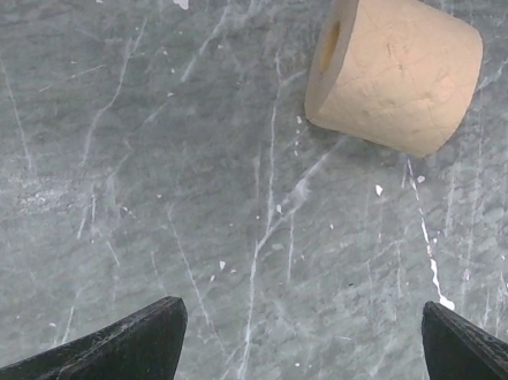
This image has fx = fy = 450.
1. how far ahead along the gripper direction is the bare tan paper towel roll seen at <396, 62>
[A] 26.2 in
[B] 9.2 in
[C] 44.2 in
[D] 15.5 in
[B] 9.2 in
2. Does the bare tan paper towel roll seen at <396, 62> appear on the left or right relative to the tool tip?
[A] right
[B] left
[A] right
